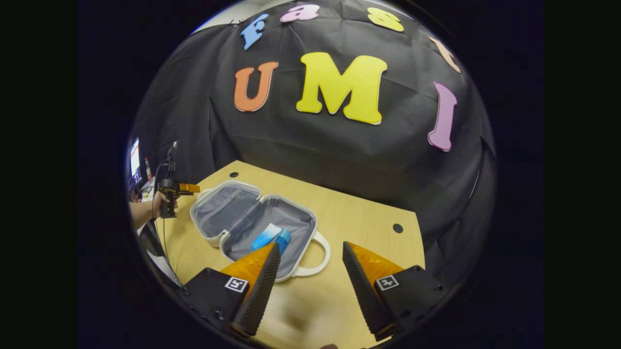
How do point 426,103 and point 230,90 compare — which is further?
point 230,90

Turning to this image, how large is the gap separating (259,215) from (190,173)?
0.627 meters

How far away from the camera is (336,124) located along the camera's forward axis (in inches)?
23.62

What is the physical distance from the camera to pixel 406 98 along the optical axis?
44.0 centimetres

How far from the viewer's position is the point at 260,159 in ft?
2.475

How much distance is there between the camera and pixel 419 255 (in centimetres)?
43.5

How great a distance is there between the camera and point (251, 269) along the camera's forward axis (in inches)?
3.55

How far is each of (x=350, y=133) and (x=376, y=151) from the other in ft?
0.450

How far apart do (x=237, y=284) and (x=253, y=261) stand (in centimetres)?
3.7

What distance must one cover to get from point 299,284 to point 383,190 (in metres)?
0.582

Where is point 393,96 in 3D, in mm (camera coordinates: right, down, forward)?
(319, -406, 453)

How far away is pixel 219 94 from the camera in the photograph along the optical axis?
1.816ft

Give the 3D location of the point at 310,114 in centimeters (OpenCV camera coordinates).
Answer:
(0.0, -35.5, 60.3)

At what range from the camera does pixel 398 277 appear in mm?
67

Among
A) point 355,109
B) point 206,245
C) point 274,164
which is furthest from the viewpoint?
point 274,164

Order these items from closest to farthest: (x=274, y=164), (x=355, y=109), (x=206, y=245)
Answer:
(x=206, y=245) → (x=355, y=109) → (x=274, y=164)

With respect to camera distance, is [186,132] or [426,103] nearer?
[426,103]

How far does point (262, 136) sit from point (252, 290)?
74.7 centimetres

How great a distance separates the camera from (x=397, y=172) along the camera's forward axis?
0.625m

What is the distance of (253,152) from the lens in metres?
0.734

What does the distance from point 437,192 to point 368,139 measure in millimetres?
462

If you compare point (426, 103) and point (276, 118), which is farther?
point (276, 118)

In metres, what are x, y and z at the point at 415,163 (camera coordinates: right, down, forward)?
(0.453, -0.129, 0.575)
